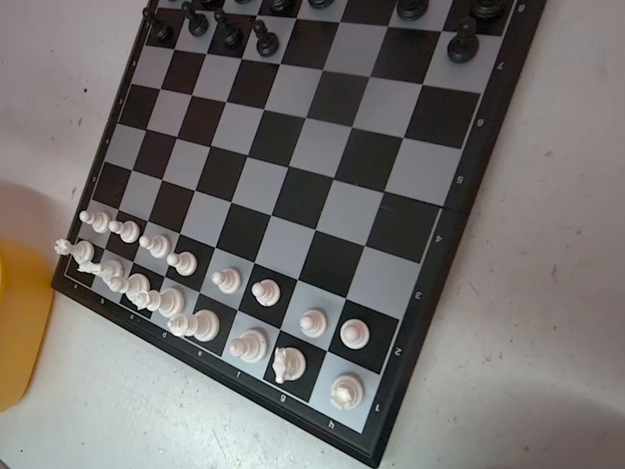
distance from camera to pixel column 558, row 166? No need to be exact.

Maybe 0.26 m.

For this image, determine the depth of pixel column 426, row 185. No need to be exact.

Estimated at 0.25 m.

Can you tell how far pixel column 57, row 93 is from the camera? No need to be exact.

Its depth is about 0.36 m.

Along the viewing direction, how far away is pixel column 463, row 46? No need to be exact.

It's 0.26 m away.

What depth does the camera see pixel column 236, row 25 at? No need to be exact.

0.30 m, roughly.

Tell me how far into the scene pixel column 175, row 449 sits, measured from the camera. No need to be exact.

That's 0.27 m.

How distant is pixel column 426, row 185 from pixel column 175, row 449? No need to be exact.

Roughly 0.24 m.

